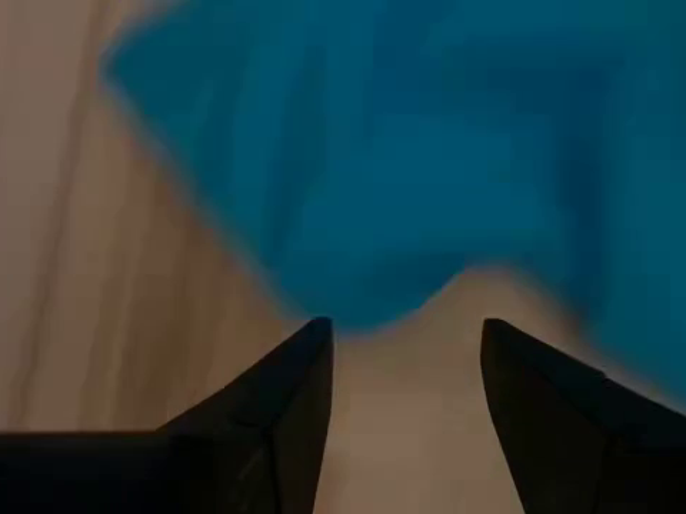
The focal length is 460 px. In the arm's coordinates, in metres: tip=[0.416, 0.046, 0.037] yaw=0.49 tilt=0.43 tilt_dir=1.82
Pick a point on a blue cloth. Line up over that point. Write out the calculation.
Blue cloth: pixel (578, 140)
Spot straight below the gripper: (397, 331)
Gap right in the picture ≈ 0.058 m
Gap up in the picture ≈ 0.061 m
Picture right, in the arm's axes = (cos(yaw), sin(yaw)) = (cos(0.49), sin(0.49)) = (0.882, 0.471)
Picture up, in the arm's axes = (-sin(yaw), cos(yaw)) = (-0.471, 0.882)
Move = gap right × picture right + gap up × picture up = 0.058 × (0.882, 0.471) + 0.061 × (-0.471, 0.882) = (0.022, 0.081) m
Target = tip + move = (0.416, 0.046) + (0.022, 0.081) = (0.438, 0.127) m
Length of the move = √(0.022² + 0.081²) = 0.084 m
Lined up to begin with (within 0.02 m)? 0.084 ≥ 0.02, so no
